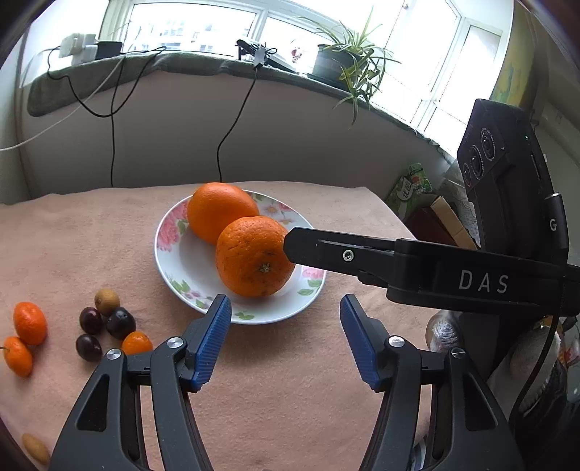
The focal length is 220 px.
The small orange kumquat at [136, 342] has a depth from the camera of 12.8 centimetres.
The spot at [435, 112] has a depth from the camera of 144.9 centimetres.
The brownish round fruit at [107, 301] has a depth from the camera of 13.6 centimetres.
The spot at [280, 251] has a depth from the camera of 18.0 centimetres.
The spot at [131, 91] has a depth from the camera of 24.4 centimetres.
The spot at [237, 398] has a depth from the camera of 13.9 centimetres.
